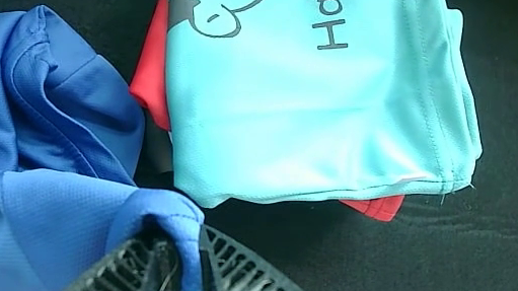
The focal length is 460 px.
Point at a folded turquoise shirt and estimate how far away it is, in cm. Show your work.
Position in the image: (309, 73)
Endpoints: (167, 79), (462, 65)
Size in pixels = √((462 − 167)² + (79 − 65)²) = 295 px
Actual size ≈ 16.5 cm
Distance from the camera = focal length × actual size / size in pixels = 460 × 16.5 / 295 = 25.7 cm
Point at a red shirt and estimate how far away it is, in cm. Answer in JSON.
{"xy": [148, 84], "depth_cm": 24.2}
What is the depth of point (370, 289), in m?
0.316
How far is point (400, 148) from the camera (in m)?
0.249
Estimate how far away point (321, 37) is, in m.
0.260
